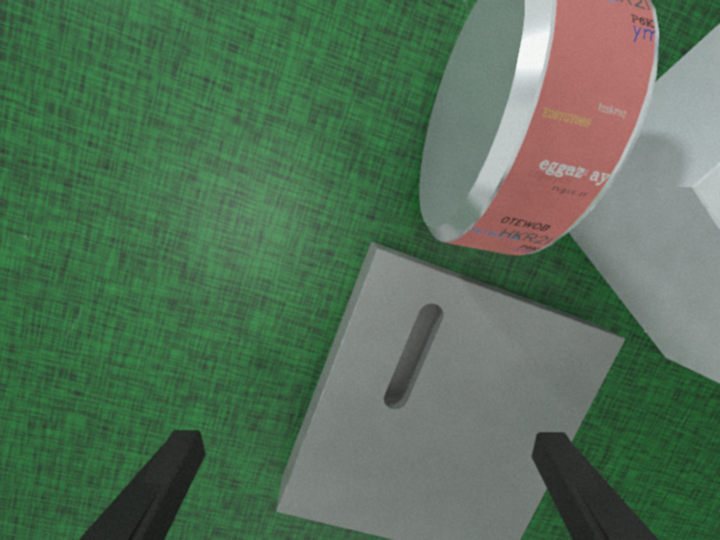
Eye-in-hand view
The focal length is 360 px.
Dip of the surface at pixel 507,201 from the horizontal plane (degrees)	42
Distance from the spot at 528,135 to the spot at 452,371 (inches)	4.3
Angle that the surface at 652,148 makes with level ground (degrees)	90
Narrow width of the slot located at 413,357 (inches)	0.4
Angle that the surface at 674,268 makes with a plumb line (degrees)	0
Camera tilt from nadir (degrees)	13
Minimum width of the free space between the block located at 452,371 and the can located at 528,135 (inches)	0.6
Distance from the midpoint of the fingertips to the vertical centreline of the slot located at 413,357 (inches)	1.0
